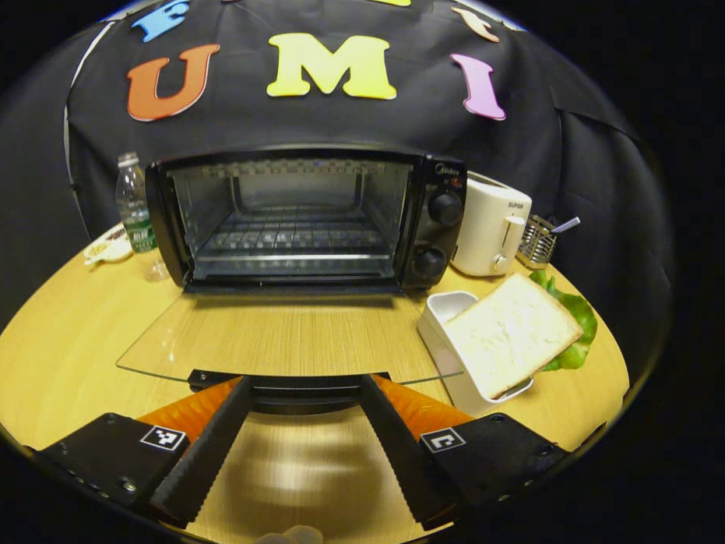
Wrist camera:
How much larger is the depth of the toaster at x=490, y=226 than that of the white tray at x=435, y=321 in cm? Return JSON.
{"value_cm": 8.7}

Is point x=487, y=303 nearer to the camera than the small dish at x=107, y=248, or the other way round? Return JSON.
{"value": "point x=487, y=303"}

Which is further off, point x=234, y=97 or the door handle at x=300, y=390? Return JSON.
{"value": "point x=234, y=97"}

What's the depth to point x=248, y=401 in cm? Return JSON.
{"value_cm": 12.0}

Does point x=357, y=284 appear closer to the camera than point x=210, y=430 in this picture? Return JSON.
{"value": false}

